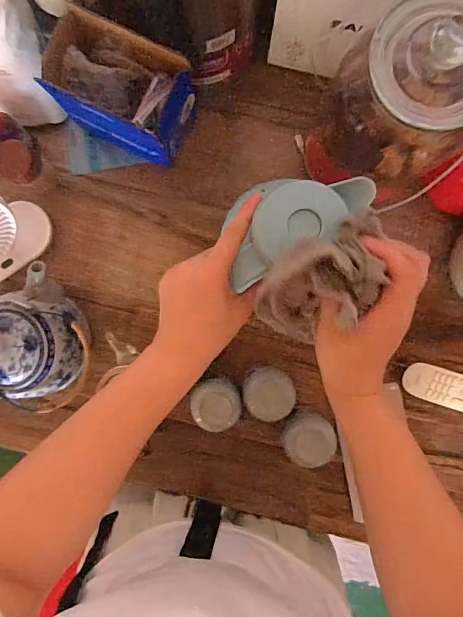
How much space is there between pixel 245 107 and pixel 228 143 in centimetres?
5.2

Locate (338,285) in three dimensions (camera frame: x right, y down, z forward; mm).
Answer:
(80, -18, 331)

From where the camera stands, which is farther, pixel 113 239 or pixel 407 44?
pixel 113 239

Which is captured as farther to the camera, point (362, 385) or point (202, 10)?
point (202, 10)

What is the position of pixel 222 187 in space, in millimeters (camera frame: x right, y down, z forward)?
(-14, -171, 609)

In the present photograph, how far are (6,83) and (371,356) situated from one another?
1.710ft

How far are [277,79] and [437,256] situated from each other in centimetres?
31.9

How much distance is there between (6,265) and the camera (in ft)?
1.872

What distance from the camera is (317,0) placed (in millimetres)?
462

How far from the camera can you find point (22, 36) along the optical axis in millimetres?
468

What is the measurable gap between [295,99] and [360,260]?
0.370 m

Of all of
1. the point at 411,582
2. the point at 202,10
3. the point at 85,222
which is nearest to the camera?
the point at 411,582

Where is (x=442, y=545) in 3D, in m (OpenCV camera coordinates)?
(0.161, 0.182, 0.342)

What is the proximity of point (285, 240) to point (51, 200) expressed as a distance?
0.372 m

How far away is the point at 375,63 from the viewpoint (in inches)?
14.64

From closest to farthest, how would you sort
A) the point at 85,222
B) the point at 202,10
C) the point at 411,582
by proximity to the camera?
the point at 411,582
the point at 202,10
the point at 85,222

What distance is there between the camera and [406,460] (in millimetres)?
364

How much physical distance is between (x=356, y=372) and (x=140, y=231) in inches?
14.06

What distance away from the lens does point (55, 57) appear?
44.8 centimetres

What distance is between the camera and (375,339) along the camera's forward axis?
351 millimetres

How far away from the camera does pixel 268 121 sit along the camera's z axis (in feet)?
1.973

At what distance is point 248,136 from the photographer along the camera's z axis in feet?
1.977
